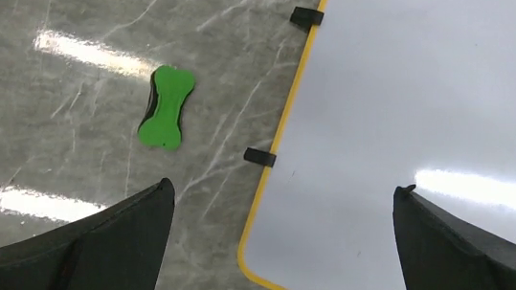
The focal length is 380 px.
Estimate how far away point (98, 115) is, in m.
0.335
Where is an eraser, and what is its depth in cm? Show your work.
Position in the image: (166, 104)
Edge pixels: (156, 147), (176, 68)
Size in pixels = sqrt((176 - 156)**2 + (147 - 68)**2) = 81 px
True size ~ 7.4 cm
Depth = focal length * true size / size in pixels = 380 * 7.4 / 81 = 34.7 cm
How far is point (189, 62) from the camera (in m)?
0.358
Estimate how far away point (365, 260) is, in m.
0.333
